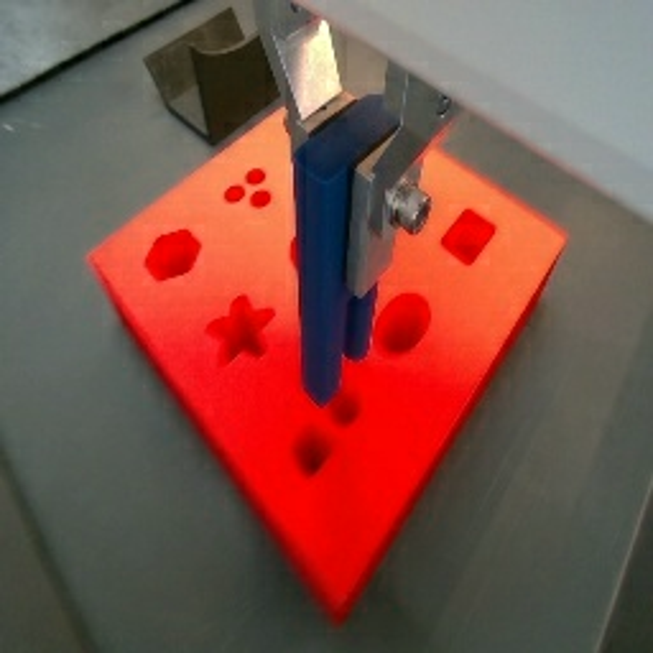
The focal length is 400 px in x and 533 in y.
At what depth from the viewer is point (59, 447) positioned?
0.256m

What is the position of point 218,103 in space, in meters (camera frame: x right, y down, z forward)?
(-0.097, -0.163, 0.383)

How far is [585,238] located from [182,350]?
32.4 cm

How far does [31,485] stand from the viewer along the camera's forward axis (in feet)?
0.803

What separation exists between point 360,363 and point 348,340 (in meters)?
0.044

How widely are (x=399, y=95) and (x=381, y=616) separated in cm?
19.2

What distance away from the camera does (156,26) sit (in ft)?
1.728

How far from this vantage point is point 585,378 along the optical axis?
0.884 ft

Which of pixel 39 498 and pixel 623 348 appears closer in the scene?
pixel 39 498

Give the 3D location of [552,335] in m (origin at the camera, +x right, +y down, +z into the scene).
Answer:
(0.169, 0.003, 0.287)

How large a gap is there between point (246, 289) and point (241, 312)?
0.011 m

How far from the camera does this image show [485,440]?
25.1cm

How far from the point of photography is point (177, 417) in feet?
0.866

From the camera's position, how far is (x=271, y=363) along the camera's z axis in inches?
8.76

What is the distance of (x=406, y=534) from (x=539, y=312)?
16.5cm

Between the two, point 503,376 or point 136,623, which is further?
point 503,376

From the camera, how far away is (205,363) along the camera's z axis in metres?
0.223

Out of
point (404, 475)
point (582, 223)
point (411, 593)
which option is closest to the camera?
point (404, 475)

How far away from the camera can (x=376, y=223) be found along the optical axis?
115 millimetres

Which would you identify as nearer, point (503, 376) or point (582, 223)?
point (503, 376)

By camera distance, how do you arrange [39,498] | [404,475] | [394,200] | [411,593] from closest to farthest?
[394,200], [404,475], [411,593], [39,498]

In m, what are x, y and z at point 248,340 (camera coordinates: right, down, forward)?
(-0.043, 0.005, 0.249)

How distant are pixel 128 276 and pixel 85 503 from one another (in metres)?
0.107
